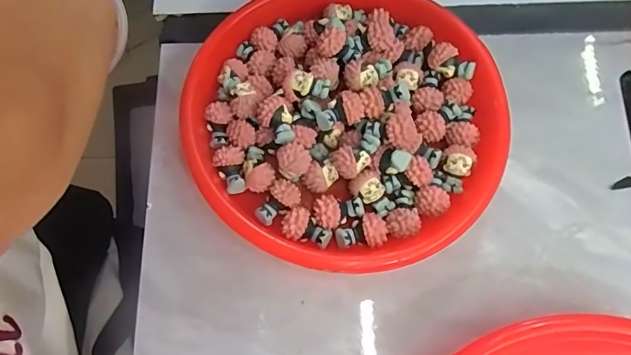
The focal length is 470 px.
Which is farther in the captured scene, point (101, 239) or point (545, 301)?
point (101, 239)

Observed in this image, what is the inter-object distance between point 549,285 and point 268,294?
0.546 feet

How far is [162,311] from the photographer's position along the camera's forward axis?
10.75 inches

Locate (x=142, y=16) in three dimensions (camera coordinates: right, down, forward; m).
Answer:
(-0.480, -0.444, 1.255)

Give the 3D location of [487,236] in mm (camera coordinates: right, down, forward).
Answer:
(104, 36, 295)

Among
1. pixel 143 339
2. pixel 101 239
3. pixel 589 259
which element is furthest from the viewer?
pixel 101 239

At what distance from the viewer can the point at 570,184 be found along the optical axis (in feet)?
1.025

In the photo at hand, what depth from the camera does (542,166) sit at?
31.6cm

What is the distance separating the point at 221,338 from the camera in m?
0.269

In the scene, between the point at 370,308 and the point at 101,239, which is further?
the point at 101,239

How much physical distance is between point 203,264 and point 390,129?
14.0 centimetres

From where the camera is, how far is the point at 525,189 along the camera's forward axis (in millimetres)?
308

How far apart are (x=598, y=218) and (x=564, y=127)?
64 mm

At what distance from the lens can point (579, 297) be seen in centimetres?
28.7

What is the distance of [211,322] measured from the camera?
272 millimetres

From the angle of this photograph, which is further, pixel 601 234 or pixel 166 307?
pixel 601 234

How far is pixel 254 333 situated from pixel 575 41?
0.990 ft

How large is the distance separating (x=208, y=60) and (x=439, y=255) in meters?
0.191

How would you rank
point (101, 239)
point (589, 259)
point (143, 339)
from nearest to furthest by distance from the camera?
1. point (143, 339)
2. point (589, 259)
3. point (101, 239)

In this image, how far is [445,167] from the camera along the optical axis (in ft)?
0.957

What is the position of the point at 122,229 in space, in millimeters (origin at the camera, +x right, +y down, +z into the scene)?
(-214, 58, 501)

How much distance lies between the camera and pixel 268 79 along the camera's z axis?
1.025 ft

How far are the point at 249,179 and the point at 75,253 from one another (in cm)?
24.0
